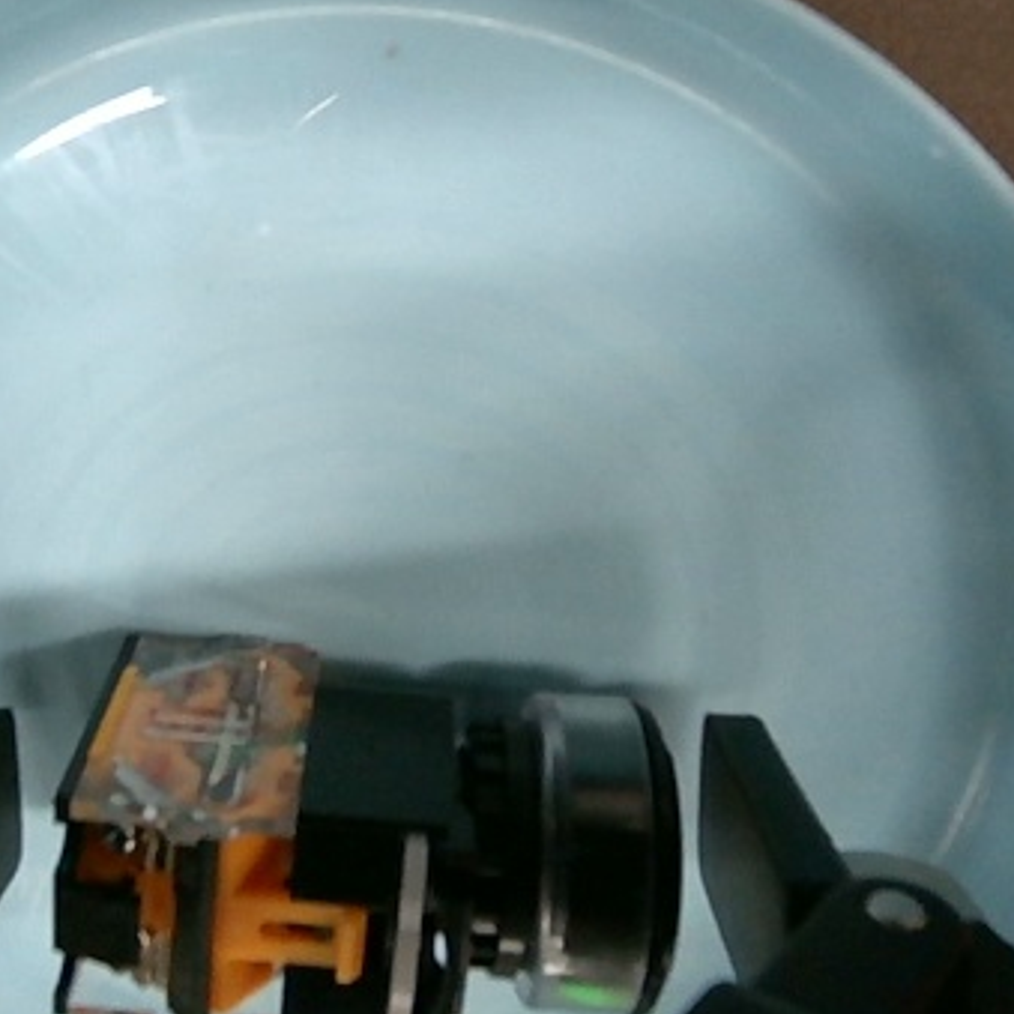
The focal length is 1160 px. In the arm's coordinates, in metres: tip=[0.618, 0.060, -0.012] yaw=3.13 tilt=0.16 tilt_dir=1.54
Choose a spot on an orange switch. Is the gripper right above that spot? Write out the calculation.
Orange switch: at (333, 824)
Spot straight below the gripper: (358, 777)
Gap right in the image ≈ 0.001 m
Gap up in the image ≈ 0.023 m, ignoring height (the point only appears below the landing spot because of the viewpoint)
Image right, in the arm's axes = (cos(yaw), sin(yaw)) = (cos(3.13), sin(3.13)) = (-1.000, 0.012)
Image up, in the arm's axes = (-sin(yaw), cos(yaw)) = (-0.012, -1.000)
Move = gap right · image right + gap up · image up = 0.001 · (-1.000, 0.012) + 0.023 · (-0.012, -1.000) = (-0.001, -0.023) m
Target = tip + move = (0.618, 0.060) + (-0.001, -0.023) = (0.617, 0.037) m
Length of the move = √((-0.001)² + (-0.023)²) = 0.023 m
Lined up (within 0.02 m)? 0.023 ≥ 0.02, so no
